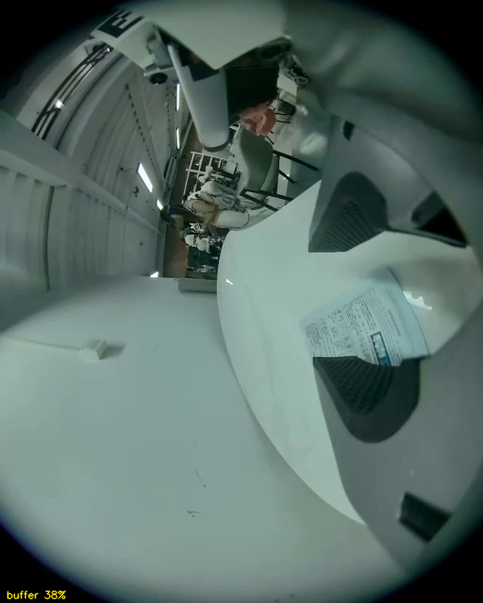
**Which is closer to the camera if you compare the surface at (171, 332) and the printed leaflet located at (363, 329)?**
The printed leaflet located at (363, 329).

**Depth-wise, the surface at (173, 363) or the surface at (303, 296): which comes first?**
The surface at (303, 296).

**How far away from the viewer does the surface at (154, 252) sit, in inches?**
Roughly 159.3 in.

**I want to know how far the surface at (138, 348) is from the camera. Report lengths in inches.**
Roughly 20.6 in.

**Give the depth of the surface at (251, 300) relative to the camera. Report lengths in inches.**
Roughly 16.6 in.

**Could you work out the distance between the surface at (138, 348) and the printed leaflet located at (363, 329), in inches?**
Roughly 28.9 in.

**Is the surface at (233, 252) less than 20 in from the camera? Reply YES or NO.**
NO.

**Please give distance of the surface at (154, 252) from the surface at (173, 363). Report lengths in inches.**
Roughly 188.0 in.

